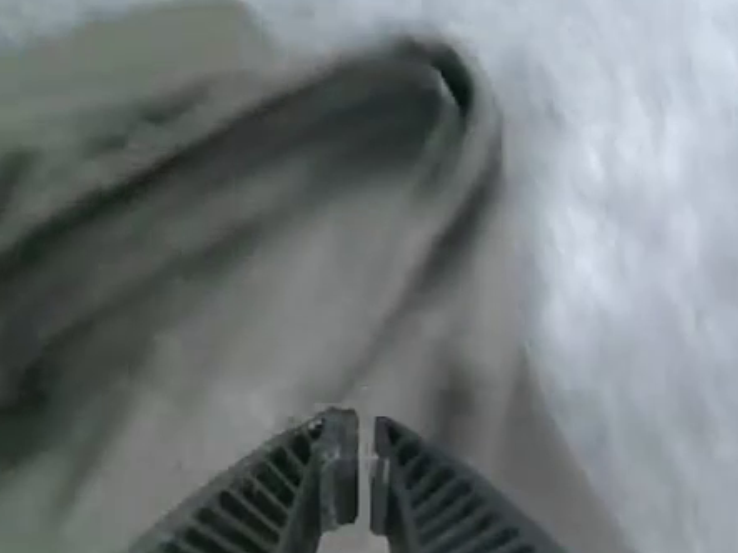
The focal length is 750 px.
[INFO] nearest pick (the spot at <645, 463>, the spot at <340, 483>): the spot at <340, 483>
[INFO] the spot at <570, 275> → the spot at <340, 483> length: 9.2cm
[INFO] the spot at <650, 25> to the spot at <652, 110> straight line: 2.0cm
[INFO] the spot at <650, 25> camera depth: 18.0cm
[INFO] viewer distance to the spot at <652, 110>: 18.3cm
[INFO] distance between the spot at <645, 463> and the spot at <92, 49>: 16.6cm
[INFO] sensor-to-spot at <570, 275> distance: 18.6cm
